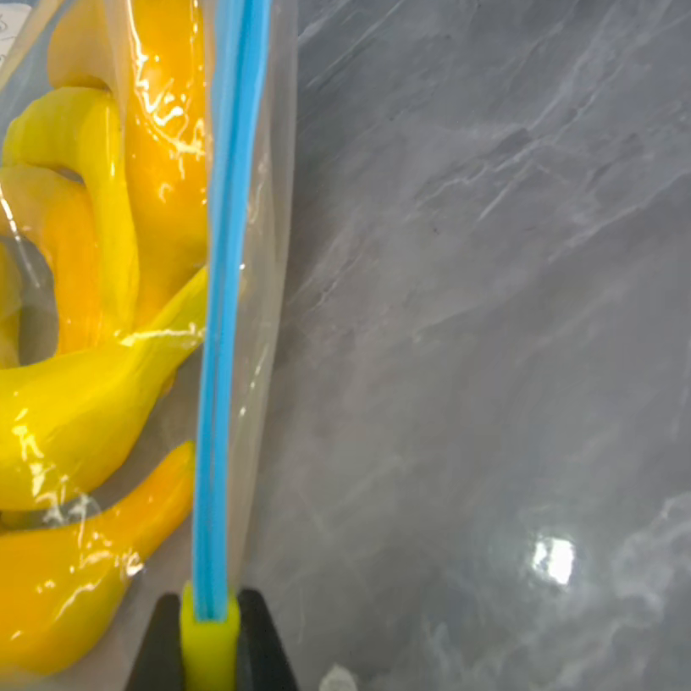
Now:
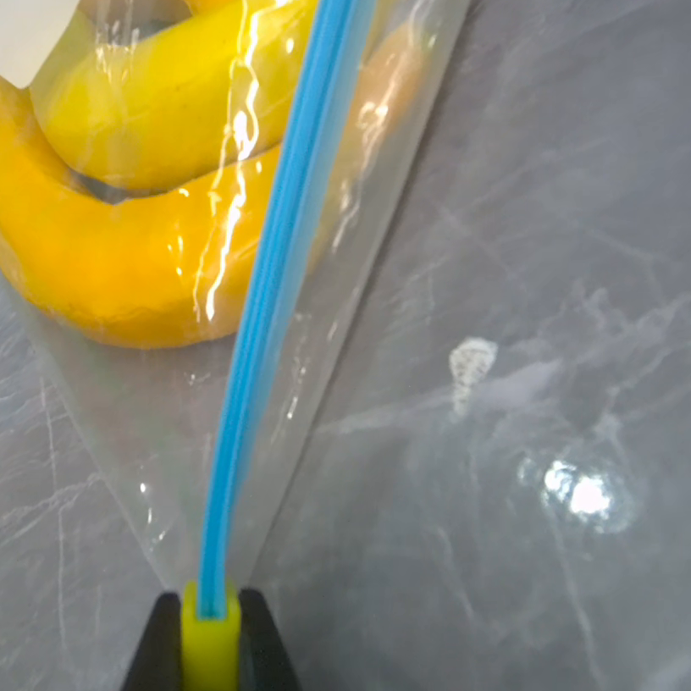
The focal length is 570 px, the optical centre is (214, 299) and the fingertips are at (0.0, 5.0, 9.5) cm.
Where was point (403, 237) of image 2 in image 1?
[275, 535]
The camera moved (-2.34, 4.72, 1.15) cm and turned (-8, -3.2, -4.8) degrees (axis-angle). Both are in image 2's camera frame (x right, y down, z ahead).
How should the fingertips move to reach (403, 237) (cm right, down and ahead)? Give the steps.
In image 1: (275, 535)
Lens distortion: small, but non-square pixels can throw off triangulation
Depth by eye ≈ 12.7 cm
Right of the camera = (x - centre x) · depth / focal length = (403 - 214) · 12.7 / 570 = 4.2 cm
Down from the camera = (y - centre y) · depth / focal length = (237 - 299) · 12.7 / 570 = -1.4 cm
From the fingertips = (right, down, depth) - fingertips = (4.2, -1.4, 12.7) - (0.0, 5.0, 9.5) = (4.2, -6.4, 3.2) cm
Between the fingers? no
